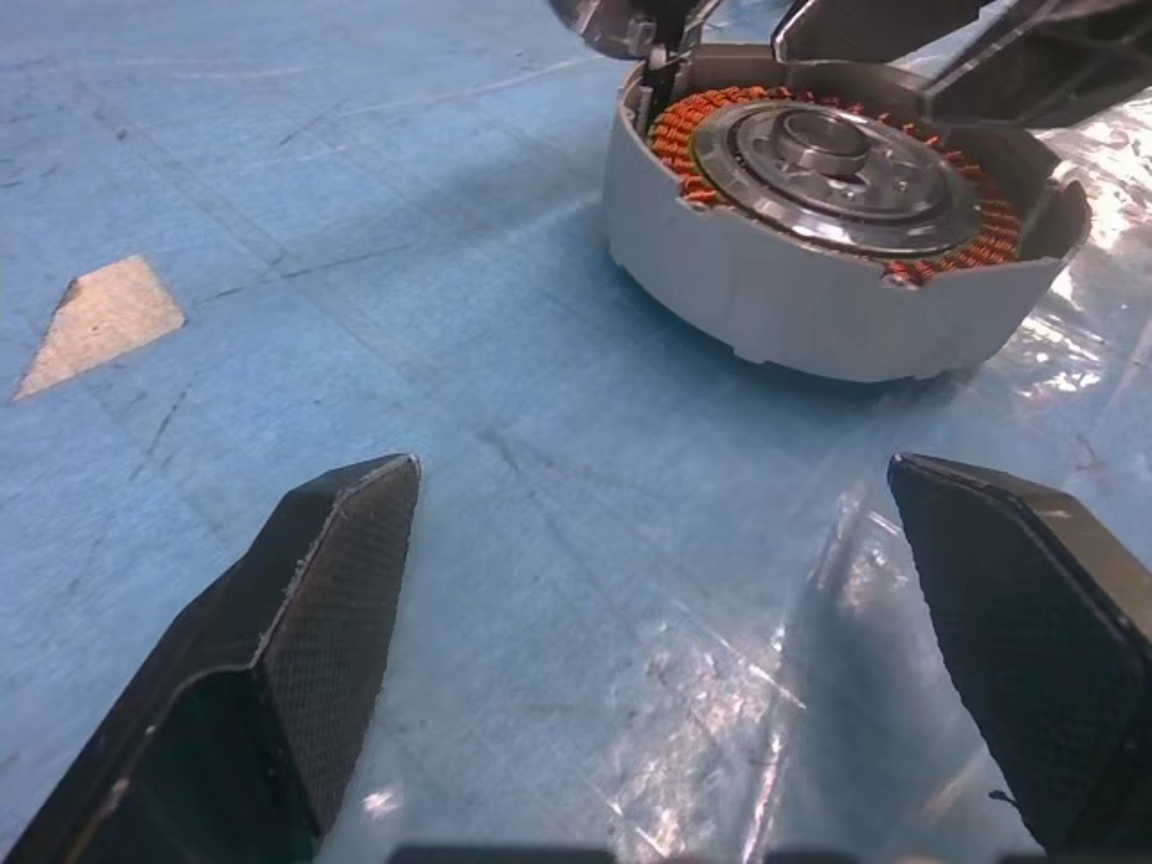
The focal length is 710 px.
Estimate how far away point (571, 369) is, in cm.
13.7
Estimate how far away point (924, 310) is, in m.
0.116
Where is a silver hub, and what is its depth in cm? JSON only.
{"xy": [821, 171], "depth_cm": 14.0}
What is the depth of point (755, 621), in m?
0.109
